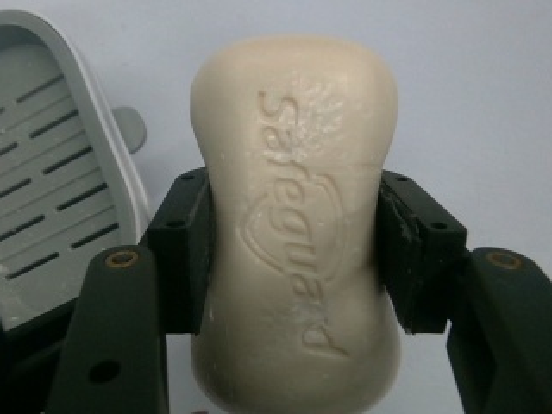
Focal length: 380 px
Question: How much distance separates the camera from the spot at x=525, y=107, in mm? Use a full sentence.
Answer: The range from the camera to the spot at x=525, y=107 is 213mm.

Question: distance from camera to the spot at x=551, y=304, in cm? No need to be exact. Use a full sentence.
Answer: The range from the camera to the spot at x=551, y=304 is 6cm.

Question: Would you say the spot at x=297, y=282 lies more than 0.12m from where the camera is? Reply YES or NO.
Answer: NO

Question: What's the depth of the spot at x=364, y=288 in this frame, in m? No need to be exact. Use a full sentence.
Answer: The spot at x=364, y=288 has a depth from the camera of 0.09m.

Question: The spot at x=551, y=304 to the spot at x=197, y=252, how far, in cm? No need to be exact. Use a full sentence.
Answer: A string stretched from the spot at x=551, y=304 to the spot at x=197, y=252 would measure 7cm.

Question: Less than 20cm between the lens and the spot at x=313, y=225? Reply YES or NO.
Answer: YES

